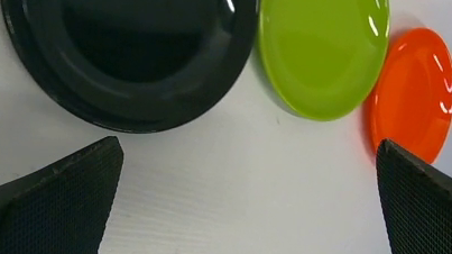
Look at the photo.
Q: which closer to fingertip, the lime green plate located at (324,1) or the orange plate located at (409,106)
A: the lime green plate
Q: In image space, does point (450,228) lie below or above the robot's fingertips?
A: below
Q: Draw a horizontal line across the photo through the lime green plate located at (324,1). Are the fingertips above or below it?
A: below
